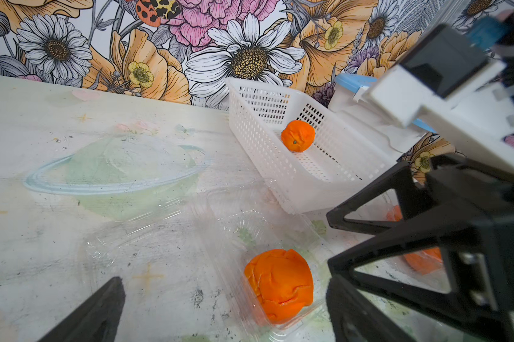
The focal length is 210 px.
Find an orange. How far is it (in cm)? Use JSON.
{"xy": [278, 274], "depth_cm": 20.5}
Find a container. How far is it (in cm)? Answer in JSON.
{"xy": [346, 161], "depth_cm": 49.0}
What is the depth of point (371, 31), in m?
0.603
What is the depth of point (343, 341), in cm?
8.4
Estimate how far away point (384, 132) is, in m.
0.469
